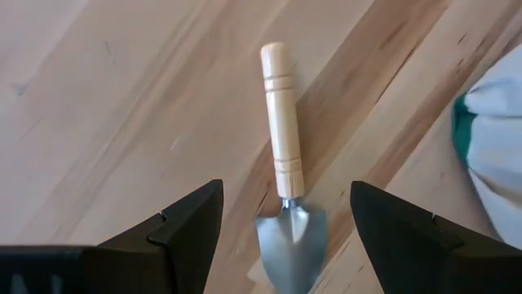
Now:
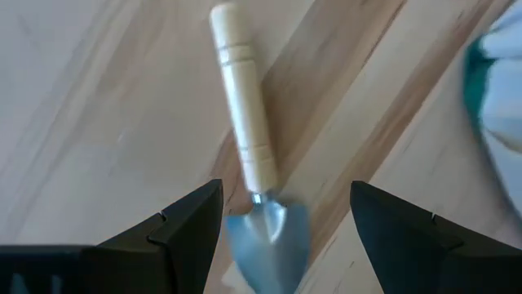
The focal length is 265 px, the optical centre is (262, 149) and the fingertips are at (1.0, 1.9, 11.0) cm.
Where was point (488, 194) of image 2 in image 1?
[476, 219]
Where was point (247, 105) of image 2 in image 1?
[284, 126]
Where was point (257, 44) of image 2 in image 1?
[295, 75]
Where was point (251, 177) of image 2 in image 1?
[283, 185]
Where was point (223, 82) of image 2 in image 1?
[266, 105]
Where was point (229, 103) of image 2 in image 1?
[270, 123]
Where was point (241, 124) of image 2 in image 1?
[277, 140]
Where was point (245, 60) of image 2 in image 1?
[285, 89]
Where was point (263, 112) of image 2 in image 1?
[296, 132]
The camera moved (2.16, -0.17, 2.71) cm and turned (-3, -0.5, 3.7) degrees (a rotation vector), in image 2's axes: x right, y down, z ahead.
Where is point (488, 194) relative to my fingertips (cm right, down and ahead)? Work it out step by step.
Match in image 1: (476, 219)
Lens distortion: small
With the camera's turn undone = (476, 219) rotated by (3, 0.5, -3.7) degrees = (481, 191)
Parallax in x = 481 - 488 = -7 px, too small to triangulate
Estimated depth ≈ 17.3 cm
Right of the camera ≈ 15.0 cm
Down from the camera ≈ 3.0 cm
From the fingertips = (right, down, depth) - fingertips = (15.0, 3.0, 17.3) - (1.0, 1.9, 11.0) = (14.0, 1.1, 6.3) cm
Between the fingers? no
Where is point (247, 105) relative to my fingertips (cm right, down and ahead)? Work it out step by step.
Match in image 1: (284, 126)
Lens distortion: small
With the camera's turn undone = (284, 126) rotated by (3, 0.5, -3.7) degrees = (284, 110)
Parallax in x = 284 - 247 = 37 px
Pixels from centre = 284 - 262 = 22 px
Depth = (focal length · move right - pixels from centre · move ahead) / parallax = (265 · 2.16 - 22 · 2.71) / 37 = (572.4 - 59.62) / 37 = 512.78 / 37 = 13.9 cm
Right of the camera = (x - centre x) · depth / focal length = (247 - 262) · 13.9 / 265 = -0.8 cm
Down from the camera = (y - centre y) · depth / focal length = (105 - 149) · 13.9 / 265 = -2.3 cm
From the fingertips = (right, down, depth) - fingertips = (-0.8, -2.3, 13.9) - (1.0, 1.9, 11.0) = (-1.8, -4.2, 2.9) cm
Between the fingers? no
